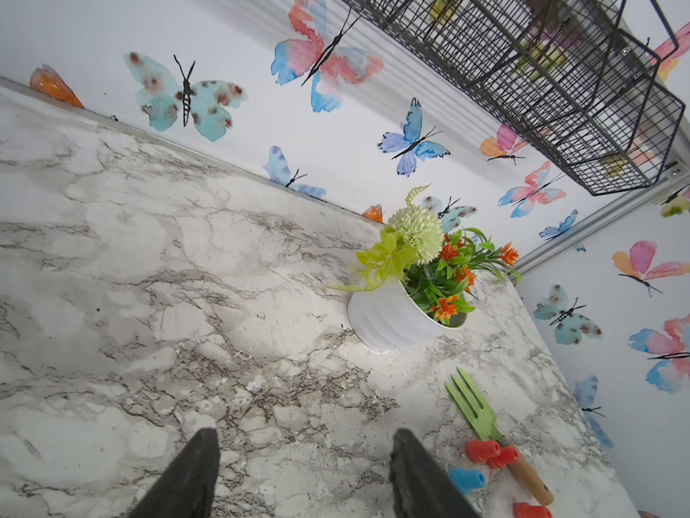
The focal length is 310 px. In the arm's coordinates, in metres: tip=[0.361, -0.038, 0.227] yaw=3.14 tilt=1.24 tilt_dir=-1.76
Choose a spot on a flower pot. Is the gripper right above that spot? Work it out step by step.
Flower pot: at (393, 319)
Where the gripper would land: (169, 508)
Offset right in the image ≈ 0.197 m
Offset up in the image ≈ 0.172 m
Image right, in the arm's axes = (cos(yaw), sin(yaw)) = (cos(3.14), sin(3.14)) = (-1.000, 0.002)
Image up, in the arm's axes = (-sin(yaw), cos(yaw)) = (-0.002, -1.000)
Move = offset right × image right + offset up × image up = 0.197 × (-1.000, 0.002) + 0.172 × (-0.002, -1.000) = (-0.197, -0.172) m
Target = tip + move = (0.361, -0.038) + (-0.197, -0.172) = (0.164, -0.210) m
Length of the move = √((-0.197)² + (-0.172)²) = 0.262 m
Lined up (within 0.02 m)? 0.262 ≥ 0.02, so no
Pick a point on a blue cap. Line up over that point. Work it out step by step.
Blue cap: at (466, 480)
Where the gripper would land: (169, 508)
Offset right in the image ≈ 0.330 m
Offset up in the image ≈ 0.037 m
Image right, in the arm's axes = (cos(yaw), sin(yaw)) = (cos(3.14), sin(3.14)) = (-1.000, 0.002)
Image up, in the arm's axes = (-sin(yaw), cos(yaw)) = (-0.002, -1.000)
Move = offset right × image right + offset up × image up = 0.330 × (-1.000, 0.002) + 0.037 × (-0.002, -1.000) = (-0.330, -0.036) m
Target = tip + move = (0.361, -0.038) + (-0.330, -0.036) = (0.031, -0.074) m
Length of the move = √((-0.330)² + (-0.036)²) = 0.332 m
Already lined up (within 0.02 m)? 0.332 ≥ 0.02, so no
